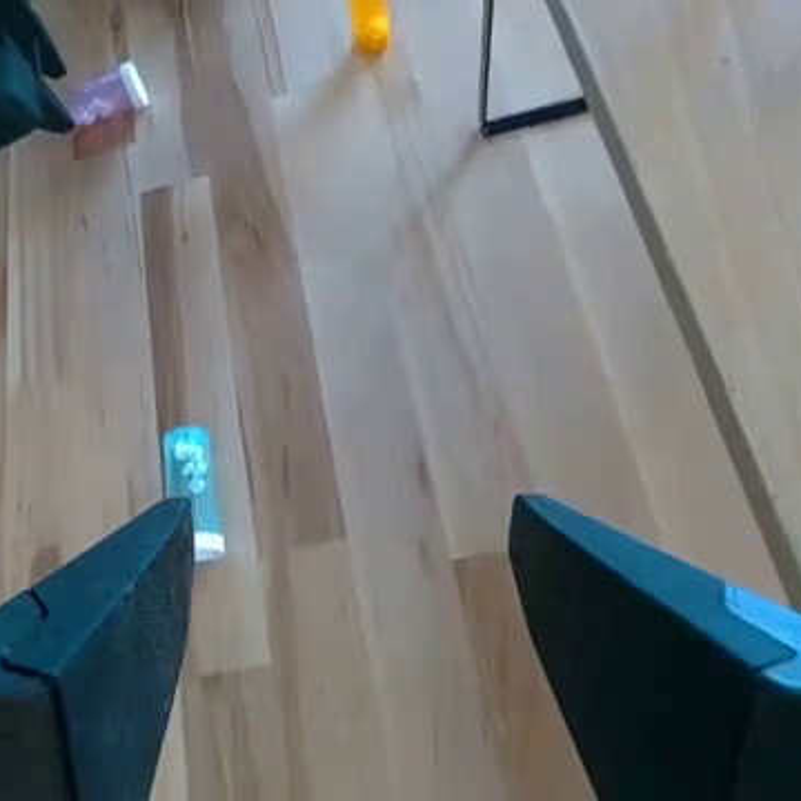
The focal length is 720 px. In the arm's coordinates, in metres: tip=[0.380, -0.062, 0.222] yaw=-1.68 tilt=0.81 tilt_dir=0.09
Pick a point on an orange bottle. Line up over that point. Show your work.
Orange bottle: pixel (377, 45)
Going straight down, the gripper lands at: (429, 656)
Gap right in the image ≈ -0.004 m
Gap up in the image ≈ 0.351 m
Image right, in the arm's axes = (cos(yaw), sin(yaw)) = (cos(-1.68), sin(-1.68)) = (-0.109, -0.994)
Image up, in the arm's axes = (-sin(yaw), cos(yaw)) = (0.994, -0.109)
Move = gap right * image right + gap up * image up = -0.004 * (-0.109, -0.994) + 0.351 * (0.994, -0.109) = (0.349, -0.034) m
Goal = tip + move = (0.380, -0.062) + (0.349, -0.034) = (0.729, -0.096) m
Length of the move = sqrt(0.349^2 + (-0.034)^2) = 0.351 m
Already lined up (within 0.02 m)? 0.351 >= 0.02, so no
